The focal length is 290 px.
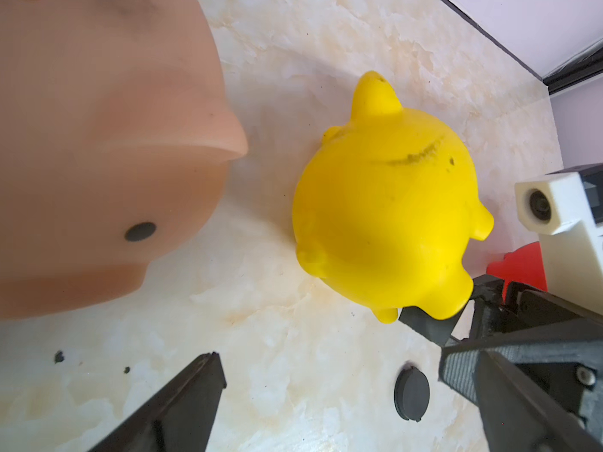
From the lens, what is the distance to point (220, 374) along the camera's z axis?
10.6cm

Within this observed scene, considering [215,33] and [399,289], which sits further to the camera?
[215,33]

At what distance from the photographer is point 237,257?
18.0 cm

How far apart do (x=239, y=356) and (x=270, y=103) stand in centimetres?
15.2

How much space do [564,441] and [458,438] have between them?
0.842 feet

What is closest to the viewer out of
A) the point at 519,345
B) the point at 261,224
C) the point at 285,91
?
the point at 519,345

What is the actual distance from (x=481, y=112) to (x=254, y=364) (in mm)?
398

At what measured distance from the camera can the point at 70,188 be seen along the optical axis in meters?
0.071

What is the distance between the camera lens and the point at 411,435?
226 millimetres

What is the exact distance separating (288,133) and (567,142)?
2.257ft

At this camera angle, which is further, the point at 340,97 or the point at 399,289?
the point at 340,97

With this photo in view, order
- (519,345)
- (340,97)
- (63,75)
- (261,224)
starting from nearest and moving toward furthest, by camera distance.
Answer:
(63,75)
(519,345)
(261,224)
(340,97)

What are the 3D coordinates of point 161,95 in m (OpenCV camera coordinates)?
(-0.032, -0.028, 0.071)

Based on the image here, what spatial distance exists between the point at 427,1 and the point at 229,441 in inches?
17.88

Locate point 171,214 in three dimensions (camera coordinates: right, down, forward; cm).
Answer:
(-3.5, -0.3, 8.7)

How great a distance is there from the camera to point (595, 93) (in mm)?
498

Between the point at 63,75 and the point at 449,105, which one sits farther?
the point at 449,105

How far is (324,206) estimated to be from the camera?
0.133 m

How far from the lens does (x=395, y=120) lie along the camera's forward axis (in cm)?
13.5

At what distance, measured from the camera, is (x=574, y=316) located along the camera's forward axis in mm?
140

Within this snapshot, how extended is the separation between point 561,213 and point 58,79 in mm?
212

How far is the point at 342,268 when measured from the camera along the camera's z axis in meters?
0.135

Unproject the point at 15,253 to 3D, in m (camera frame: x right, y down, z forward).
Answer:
(-0.063, 0.005, 0.076)
